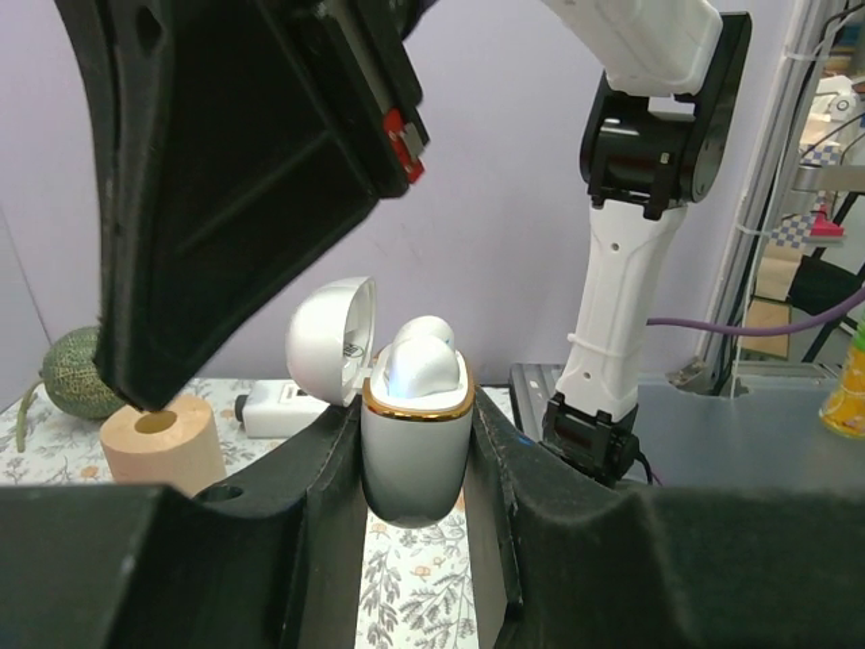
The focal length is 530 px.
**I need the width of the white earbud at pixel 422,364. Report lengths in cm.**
1.5 centimeters

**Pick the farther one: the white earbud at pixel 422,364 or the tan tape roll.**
The tan tape roll

